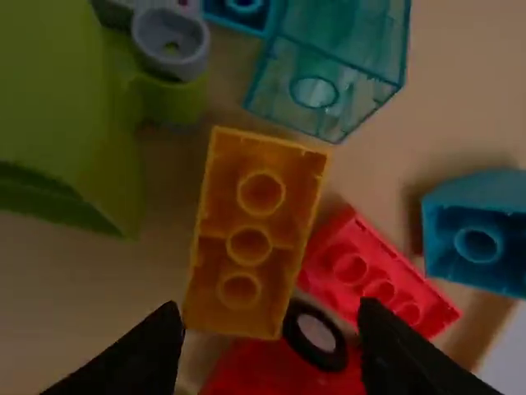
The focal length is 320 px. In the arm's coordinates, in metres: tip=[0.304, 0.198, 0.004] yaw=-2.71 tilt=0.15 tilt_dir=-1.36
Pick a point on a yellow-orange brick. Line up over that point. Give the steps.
Yellow-orange brick: at (251, 239)
Spot straight below the gripper: (271, 305)
Offset right in the image ≈ -0.006 m
Offset up in the image ≈ 0.021 m
Image right, in the arm's axes = (cos(yaw), sin(yaw)) = (cos(-2.71), sin(-2.71)) = (-0.908, -0.418)
Image up, in the arm's axes = (-sin(yaw), cos(yaw)) = (0.418, -0.908)
Move = offset right × image right + offset up × image up = -0.006 × (-0.908, -0.418) + 0.021 × (0.418, -0.908) = (0.014, -0.017) m
Target = tip + move = (0.304, 0.198) + (0.014, -0.017) = (0.318, 0.181) m
Length of the move = √(0.014² + (-0.017)²) = 0.022 m
Lined up before the move (within 0.02 m)? 0.022 ≥ 0.02, so no
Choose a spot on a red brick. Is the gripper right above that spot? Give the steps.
Red brick: at (370, 281)
Spot straight below the gripper: (271, 305)
Offset right in the image ≈ 0.036 m
Offset up in the image ≈ 0.000 m
Image right, in the arm's axes = (cos(yaw), sin(yaw)) = (cos(-2.71), sin(-2.71)) = (-0.908, -0.418)
Image up, in the arm's axes = (-sin(yaw), cos(yaw)) = (0.418, -0.908)
Move = offset right × image right + offset up × image up = 0.036 × (-0.908, -0.418) + 0.000 × (0.418, -0.908) = (-0.033, -0.015) m
Target = tip + move = (0.304, 0.198) + (-0.033, -0.015) = (0.271, 0.183) m
Length of the move = √((-0.033)² + (-0.015)²) = 0.036 m
Lined up (within 0.02 m)? 0.036 ≥ 0.02, so no
